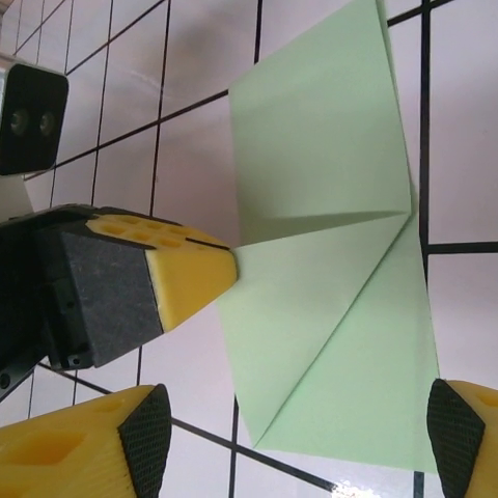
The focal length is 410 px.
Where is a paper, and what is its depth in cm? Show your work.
Position in the image: (326, 319)
Opposite edges: (288, 46), (344, 458)
Apparent size = √((344 − 288)² + (458 − 46)²) = 416 px
Real size ≈ 20.3 cm
Distance = focal length × real size ÷ apparent size = 410 × 20.3 ÷ 416 = 20.0 cm
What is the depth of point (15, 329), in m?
0.15
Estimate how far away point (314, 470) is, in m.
0.18
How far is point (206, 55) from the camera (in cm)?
26.6
